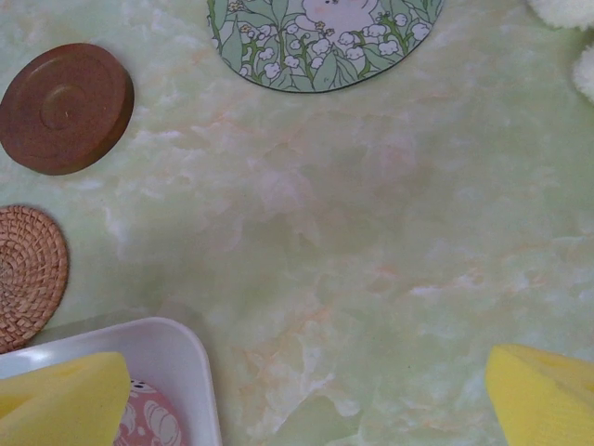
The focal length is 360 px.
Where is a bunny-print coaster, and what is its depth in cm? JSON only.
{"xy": [288, 45], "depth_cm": 26.4}
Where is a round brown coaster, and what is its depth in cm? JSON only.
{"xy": [33, 255], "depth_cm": 25.0}
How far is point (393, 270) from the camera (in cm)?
21.3
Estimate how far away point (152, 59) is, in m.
0.28
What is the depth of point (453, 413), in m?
0.19
